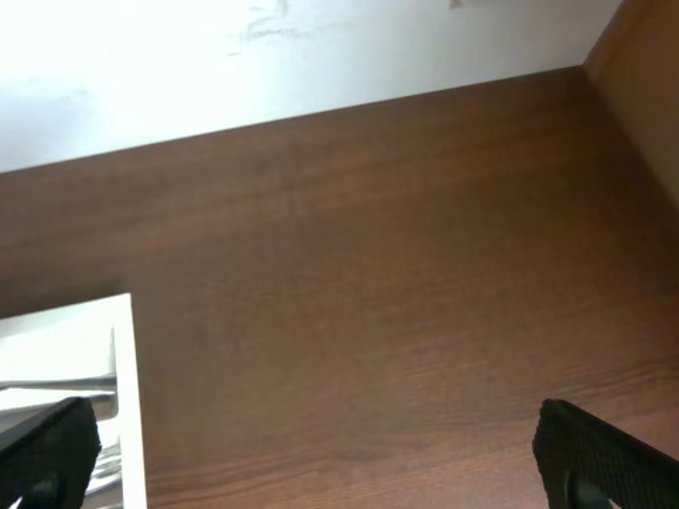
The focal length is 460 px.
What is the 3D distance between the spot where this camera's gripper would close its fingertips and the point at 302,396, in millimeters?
372

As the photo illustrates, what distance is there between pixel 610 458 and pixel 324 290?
1.408 feet

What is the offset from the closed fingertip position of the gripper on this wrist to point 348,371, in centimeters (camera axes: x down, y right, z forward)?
(8.3, 1.5, 36.8)

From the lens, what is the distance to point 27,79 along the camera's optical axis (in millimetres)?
443

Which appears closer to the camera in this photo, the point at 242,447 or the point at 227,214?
the point at 242,447

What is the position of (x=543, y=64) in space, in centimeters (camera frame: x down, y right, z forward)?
(-26.0, 27.8, 64.0)

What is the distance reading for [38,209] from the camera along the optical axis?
52.5 cm

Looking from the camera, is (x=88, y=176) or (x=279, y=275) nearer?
(x=279, y=275)

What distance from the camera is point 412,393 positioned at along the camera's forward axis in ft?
1.499

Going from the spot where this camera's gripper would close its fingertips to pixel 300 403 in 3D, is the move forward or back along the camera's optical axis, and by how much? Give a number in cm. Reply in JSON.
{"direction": "forward", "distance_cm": 35.2}

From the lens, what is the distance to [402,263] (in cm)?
51.7

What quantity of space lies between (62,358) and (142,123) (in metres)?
0.283

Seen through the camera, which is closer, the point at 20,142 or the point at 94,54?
the point at 94,54

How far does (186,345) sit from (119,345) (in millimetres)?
70

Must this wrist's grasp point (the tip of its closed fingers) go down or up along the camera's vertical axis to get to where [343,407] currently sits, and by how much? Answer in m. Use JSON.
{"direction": "down", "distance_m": 0.115}

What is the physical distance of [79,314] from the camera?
16.65 inches

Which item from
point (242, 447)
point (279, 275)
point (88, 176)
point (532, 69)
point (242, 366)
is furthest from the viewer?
point (532, 69)

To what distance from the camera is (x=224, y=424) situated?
43.5cm

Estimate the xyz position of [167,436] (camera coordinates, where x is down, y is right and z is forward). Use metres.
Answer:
(0.174, -0.164, 0.428)

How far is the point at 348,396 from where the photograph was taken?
17.83 inches

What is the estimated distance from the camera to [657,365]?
48.2 cm

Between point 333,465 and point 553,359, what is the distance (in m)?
0.246

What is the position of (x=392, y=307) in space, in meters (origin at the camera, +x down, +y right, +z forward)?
(0.056, 0.056, 0.494)

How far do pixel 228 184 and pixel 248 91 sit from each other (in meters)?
0.113

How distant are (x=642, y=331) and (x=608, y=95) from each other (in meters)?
0.329

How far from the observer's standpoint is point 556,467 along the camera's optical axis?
90 millimetres

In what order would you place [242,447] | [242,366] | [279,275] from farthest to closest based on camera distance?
[279,275] > [242,366] > [242,447]
